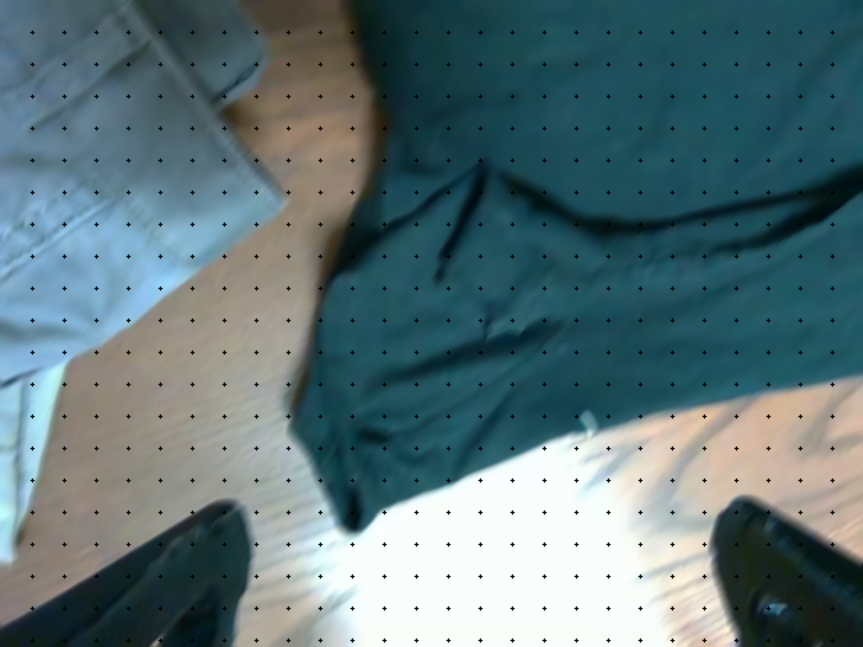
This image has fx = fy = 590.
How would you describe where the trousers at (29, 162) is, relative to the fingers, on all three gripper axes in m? left 0.134 / up 0.040 / forward 0.104
